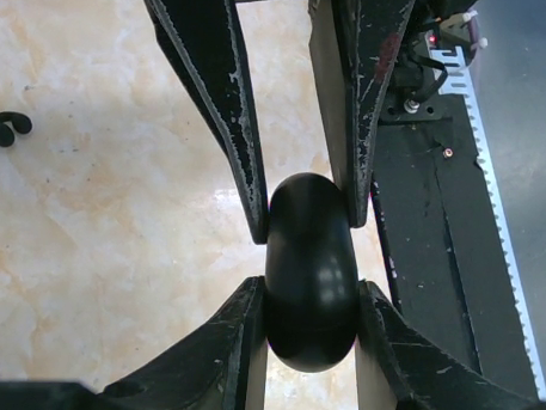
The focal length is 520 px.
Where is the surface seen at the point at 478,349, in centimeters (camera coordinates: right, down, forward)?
(17.1, 12.0, 41.3)

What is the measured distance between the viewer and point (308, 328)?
11.9cm

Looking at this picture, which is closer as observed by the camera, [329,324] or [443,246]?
[329,324]

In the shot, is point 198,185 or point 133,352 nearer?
point 133,352

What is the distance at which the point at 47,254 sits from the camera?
1.115 feet

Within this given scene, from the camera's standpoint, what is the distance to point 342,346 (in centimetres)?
12.3

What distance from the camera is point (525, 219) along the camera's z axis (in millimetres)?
465

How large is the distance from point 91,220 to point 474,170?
1.068ft

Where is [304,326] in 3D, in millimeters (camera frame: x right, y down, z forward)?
(7, 28, 119)

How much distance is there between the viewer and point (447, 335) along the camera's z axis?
41.1 cm

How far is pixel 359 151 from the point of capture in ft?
0.464

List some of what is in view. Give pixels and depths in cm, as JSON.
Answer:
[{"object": "charging case", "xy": [310, 270], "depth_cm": 12.3}]

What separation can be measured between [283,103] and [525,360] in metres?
0.300

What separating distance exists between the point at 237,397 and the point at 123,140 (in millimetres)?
318

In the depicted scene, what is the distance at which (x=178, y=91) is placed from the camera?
39.8cm

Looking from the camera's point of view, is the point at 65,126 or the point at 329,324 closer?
the point at 329,324

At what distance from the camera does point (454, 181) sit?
45.0 centimetres

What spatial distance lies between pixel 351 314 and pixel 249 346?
3.3 cm
